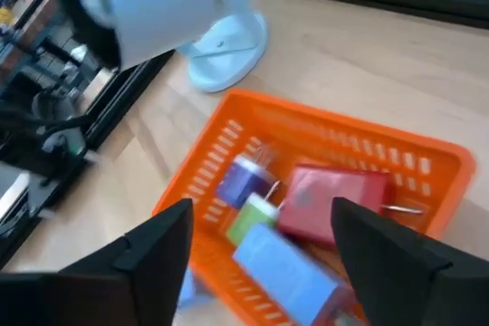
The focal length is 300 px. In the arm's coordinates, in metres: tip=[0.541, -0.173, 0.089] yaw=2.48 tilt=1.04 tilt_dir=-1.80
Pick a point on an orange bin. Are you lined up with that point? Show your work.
Orange bin: at (439, 158)
Where the gripper would land, going straight down: (347, 259)
Offset right in the image ~ 0.059 m
Offset up in the image ~ 0.025 m
Image right, in the arm's axes = (cos(yaw), sin(yaw)) = (cos(2.48), sin(2.48)) = (-0.789, 0.614)
Image up, in the arm's axes = (-sin(yaw), cos(yaw)) = (-0.614, -0.789)
Move = offset right * image right + offset up * image up = 0.059 * (-0.789, 0.614) + 0.025 * (-0.614, -0.789) = (-0.062, 0.017) m
New position = tip + move = (0.541, -0.173) + (-0.062, 0.017) = (0.479, -0.156) m
Length of the move = sqrt((-0.062)**2 + 0.017**2) = 0.064 m
Lined up (within 0.02 m)? 0.064 >= 0.02, so no
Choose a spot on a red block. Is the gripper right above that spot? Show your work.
Red block: at (316, 199)
Where the gripper would land, going straight down: (347, 259)
Offset right in the image ~ -0.004 m
Offset up in the image ~ 0.029 m
Image right, in the arm's axes = (cos(yaw), sin(yaw)) = (cos(2.48), sin(2.48)) = (-0.789, 0.614)
Image up, in the arm's axes = (-sin(yaw), cos(yaw)) = (-0.614, -0.789)
Move = offset right * image right + offset up * image up = -0.004 * (-0.789, 0.614) + 0.029 * (-0.614, -0.789) = (-0.015, -0.025) m
New position = tip + move = (0.541, -0.173) + (-0.015, -0.025) = (0.526, -0.198) m
Length of the move = sqrt((-0.015)**2 + (-0.025)**2) = 0.029 m
Lined up (within 0.02 m)? 0.029 >= 0.02, so no
